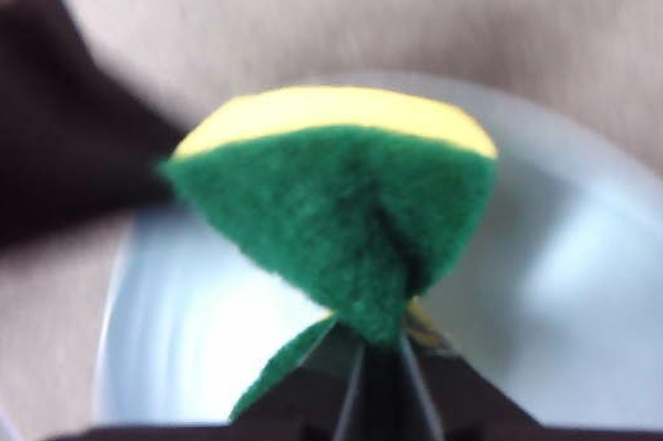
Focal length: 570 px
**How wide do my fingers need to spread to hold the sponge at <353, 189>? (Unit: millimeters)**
62 mm

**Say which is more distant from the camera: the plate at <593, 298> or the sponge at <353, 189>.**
The plate

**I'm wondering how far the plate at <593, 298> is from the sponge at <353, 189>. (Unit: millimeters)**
166 mm

